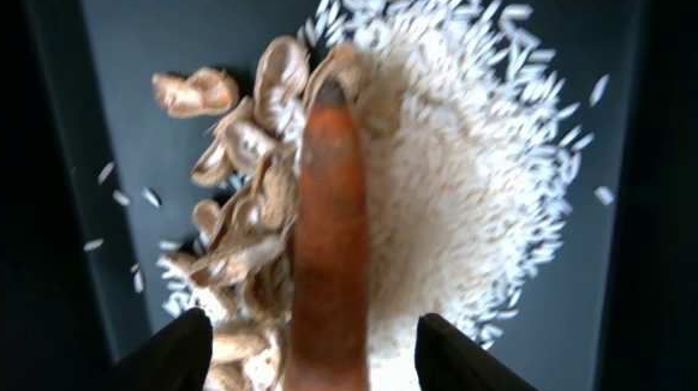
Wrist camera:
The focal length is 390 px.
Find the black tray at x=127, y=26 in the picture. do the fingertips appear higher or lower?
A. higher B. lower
B
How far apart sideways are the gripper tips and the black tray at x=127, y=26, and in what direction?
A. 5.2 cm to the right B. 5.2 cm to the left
B
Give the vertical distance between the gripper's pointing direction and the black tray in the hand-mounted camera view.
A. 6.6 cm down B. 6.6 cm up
B
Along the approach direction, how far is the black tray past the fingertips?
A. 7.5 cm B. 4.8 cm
B
